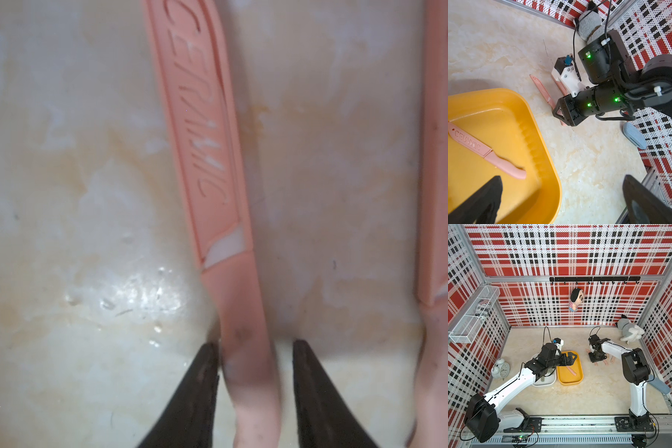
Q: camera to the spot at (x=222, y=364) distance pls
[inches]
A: 3.5
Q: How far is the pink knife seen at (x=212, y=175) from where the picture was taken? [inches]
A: 2.9
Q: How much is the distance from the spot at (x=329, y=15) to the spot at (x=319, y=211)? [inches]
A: 2.0
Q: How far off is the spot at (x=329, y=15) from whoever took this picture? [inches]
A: 2.6
